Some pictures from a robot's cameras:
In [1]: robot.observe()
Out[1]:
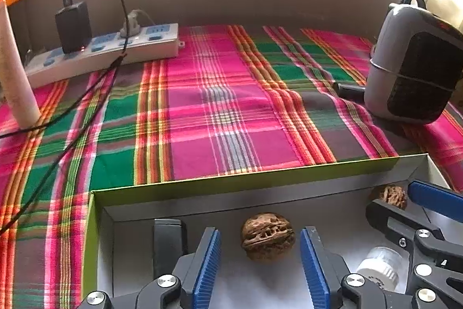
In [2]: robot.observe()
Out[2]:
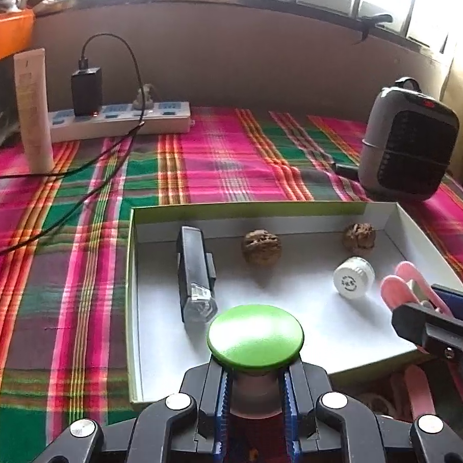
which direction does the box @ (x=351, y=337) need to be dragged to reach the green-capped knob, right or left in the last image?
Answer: left
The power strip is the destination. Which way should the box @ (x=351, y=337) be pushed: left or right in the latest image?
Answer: left
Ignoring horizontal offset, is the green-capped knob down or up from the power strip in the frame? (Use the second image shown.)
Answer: down
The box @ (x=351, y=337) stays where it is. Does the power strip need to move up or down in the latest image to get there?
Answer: down
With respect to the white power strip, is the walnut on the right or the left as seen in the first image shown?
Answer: right
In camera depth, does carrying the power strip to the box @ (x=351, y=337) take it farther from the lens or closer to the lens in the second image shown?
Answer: closer
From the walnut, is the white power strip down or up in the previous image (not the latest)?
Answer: up
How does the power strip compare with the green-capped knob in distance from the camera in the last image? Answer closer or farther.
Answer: farther
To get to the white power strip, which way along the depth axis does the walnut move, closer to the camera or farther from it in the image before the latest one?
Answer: farther
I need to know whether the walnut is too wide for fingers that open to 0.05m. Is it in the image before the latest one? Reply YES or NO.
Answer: NO
